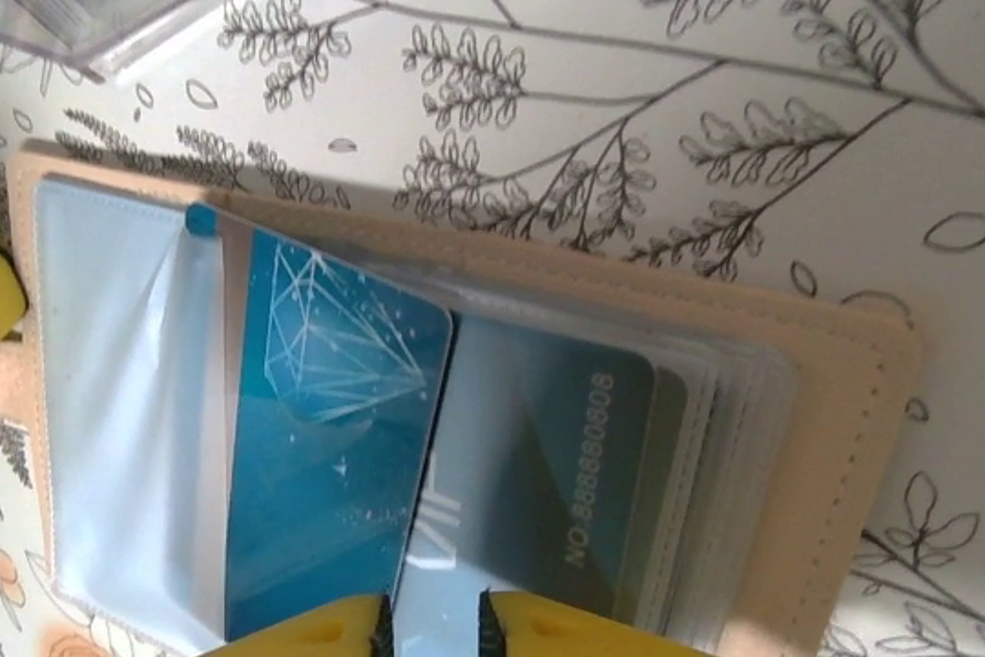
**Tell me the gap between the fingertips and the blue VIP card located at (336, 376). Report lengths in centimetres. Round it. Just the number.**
4

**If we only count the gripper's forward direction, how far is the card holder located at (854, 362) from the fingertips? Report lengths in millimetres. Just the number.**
10

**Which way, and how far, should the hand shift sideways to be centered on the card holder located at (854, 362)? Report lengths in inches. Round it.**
right by 2

